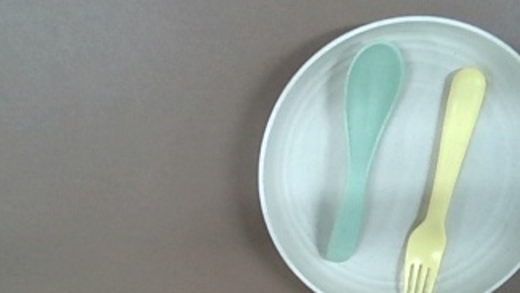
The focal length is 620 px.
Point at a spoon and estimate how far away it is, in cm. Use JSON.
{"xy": [376, 68], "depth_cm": 38.9}
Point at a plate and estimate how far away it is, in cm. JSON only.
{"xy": [508, 186], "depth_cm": 42.6}
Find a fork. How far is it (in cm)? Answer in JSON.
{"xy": [466, 92], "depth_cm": 40.5}
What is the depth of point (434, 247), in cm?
42.8
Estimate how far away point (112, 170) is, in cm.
40.9
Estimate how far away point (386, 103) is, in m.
0.397
